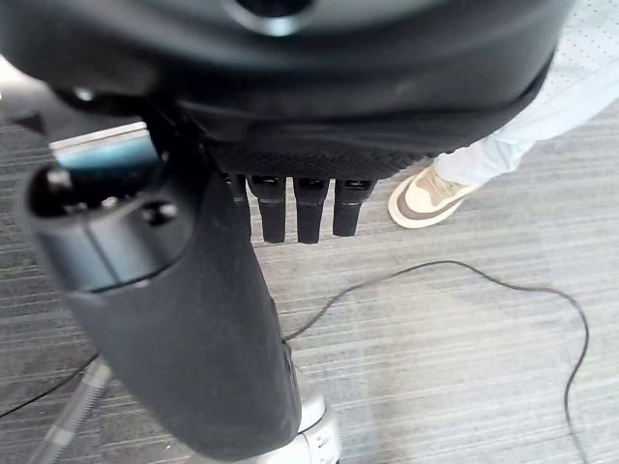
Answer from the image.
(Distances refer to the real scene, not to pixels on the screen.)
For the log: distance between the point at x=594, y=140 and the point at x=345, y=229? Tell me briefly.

Roughly 0.828m.

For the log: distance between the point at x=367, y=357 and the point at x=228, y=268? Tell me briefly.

Roughly 0.574m.

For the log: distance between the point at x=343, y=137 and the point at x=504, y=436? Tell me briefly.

Roughly 0.730m.

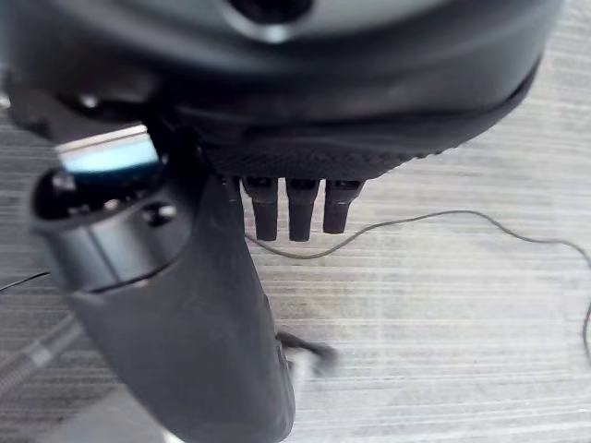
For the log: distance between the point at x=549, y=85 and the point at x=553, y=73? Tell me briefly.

Roughly 0.038m.

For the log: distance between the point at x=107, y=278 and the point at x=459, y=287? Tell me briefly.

Roughly 0.686m.

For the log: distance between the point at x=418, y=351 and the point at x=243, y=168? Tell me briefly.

Roughly 0.624m.

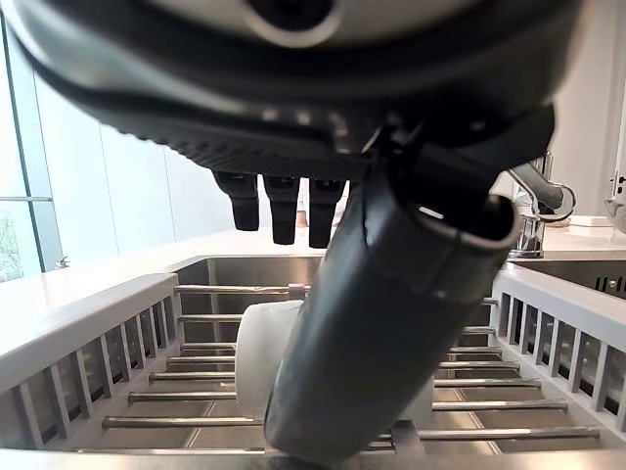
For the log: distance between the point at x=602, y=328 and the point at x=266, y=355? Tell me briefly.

Roughly 0.177m.

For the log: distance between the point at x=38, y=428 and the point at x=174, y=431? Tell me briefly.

Roughly 0.063m.

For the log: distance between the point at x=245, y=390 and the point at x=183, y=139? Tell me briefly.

Roughly 0.135m.

